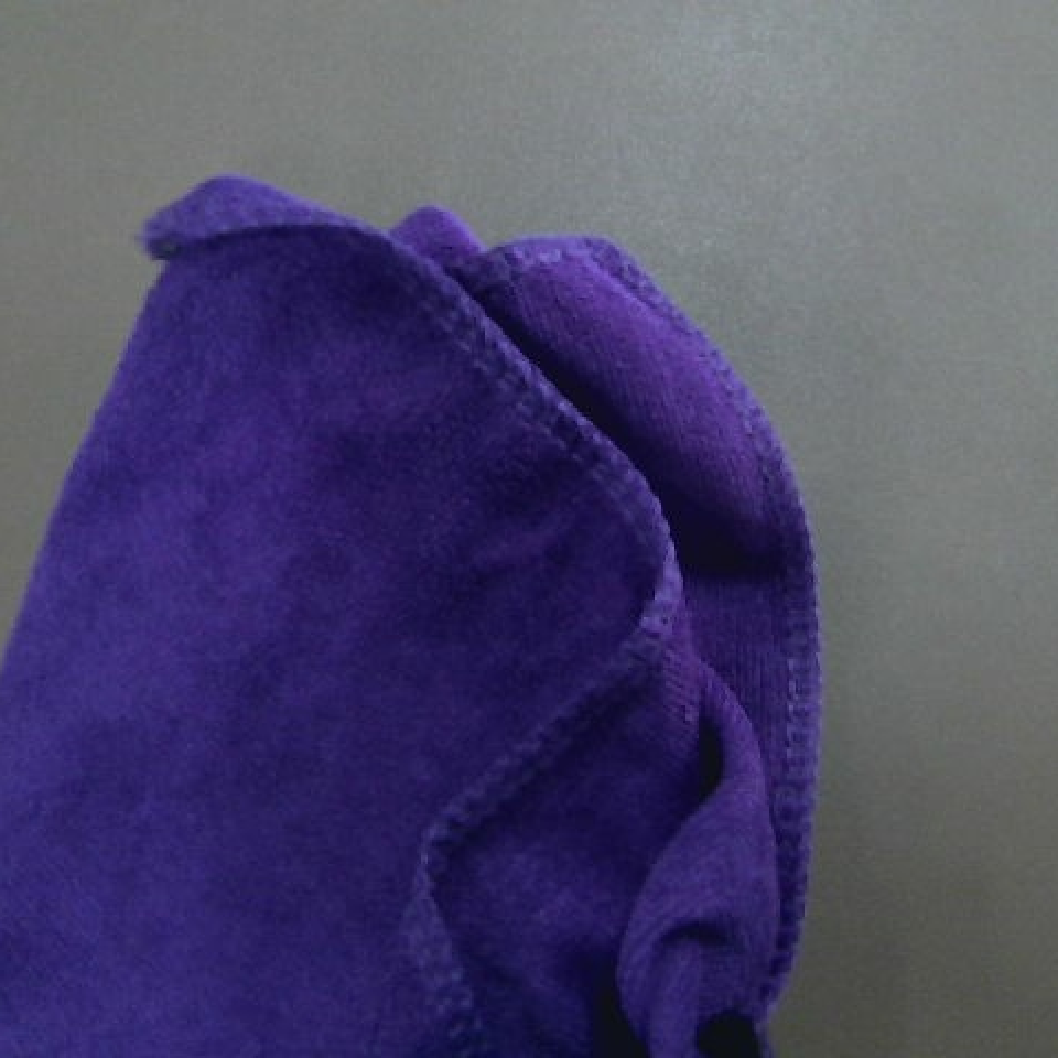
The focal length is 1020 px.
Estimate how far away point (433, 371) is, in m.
0.153
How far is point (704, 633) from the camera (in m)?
0.167
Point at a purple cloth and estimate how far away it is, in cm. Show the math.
Pixel: (400, 728)
Endpoints: (18, 616), (814, 616)
Size in pixels = 814 - 18 = 796 px
Real size: about 12.8 cm
Distance = focal length * real size / size in pixels = 1020 * 12.8 / 796 = 16.4 cm
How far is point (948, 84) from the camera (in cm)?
20.9
